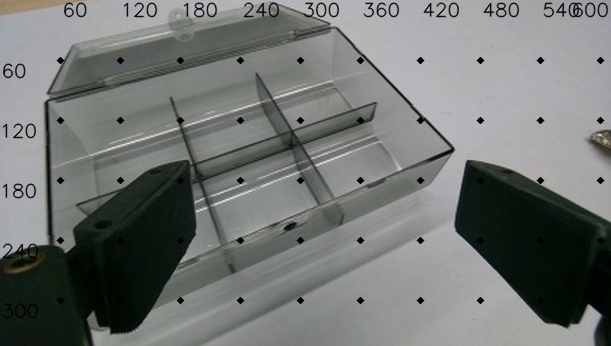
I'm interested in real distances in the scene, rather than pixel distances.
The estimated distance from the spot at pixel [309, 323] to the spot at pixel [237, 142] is 122 mm.
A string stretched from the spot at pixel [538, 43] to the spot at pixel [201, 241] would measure 335 mm.
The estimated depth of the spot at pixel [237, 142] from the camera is 211 mm.
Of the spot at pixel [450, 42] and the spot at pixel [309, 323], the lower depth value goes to the spot at pixel [309, 323].
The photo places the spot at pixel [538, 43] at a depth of 286 mm.
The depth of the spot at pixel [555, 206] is 69 mm.
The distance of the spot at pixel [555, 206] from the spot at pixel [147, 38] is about 306 mm.
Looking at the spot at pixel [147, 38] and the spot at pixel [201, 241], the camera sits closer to the spot at pixel [201, 241].
